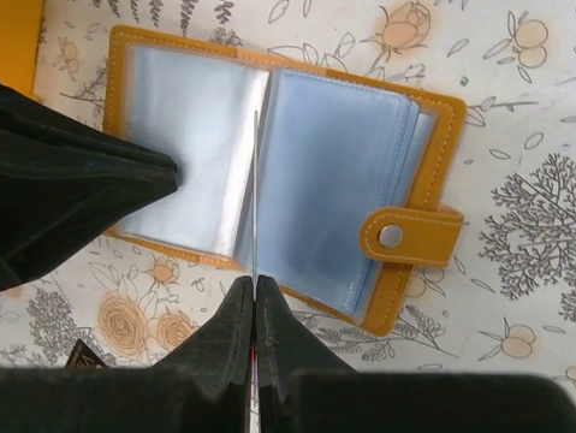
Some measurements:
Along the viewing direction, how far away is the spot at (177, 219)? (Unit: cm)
about 24 centimeters
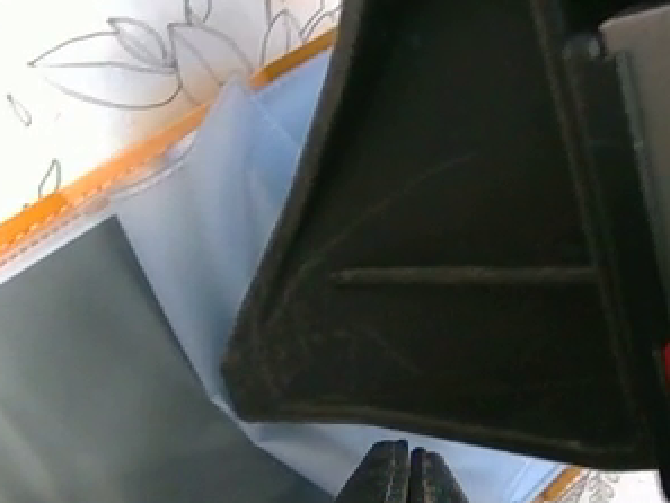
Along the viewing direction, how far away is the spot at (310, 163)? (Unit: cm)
about 12 centimeters
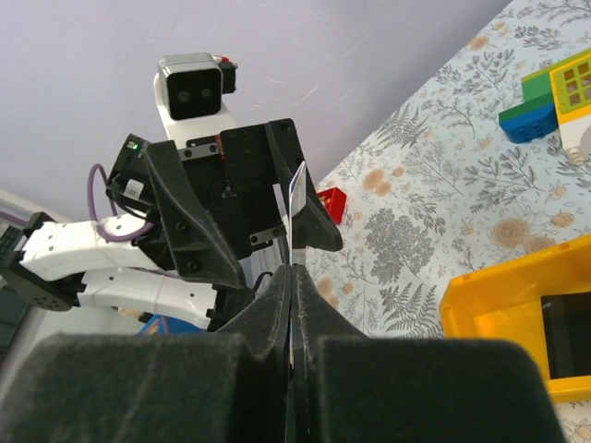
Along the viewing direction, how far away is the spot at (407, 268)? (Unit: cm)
about 52 centimeters
